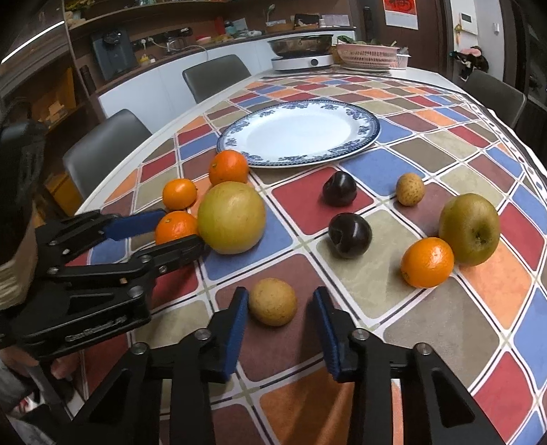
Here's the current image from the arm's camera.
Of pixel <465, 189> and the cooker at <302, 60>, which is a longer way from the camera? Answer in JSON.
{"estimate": "cooker at <302, 60>"}
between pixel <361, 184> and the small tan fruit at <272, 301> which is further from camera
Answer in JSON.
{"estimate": "pixel <361, 184>"}
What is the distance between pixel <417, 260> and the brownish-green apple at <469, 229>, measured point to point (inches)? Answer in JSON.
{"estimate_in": 1.6}
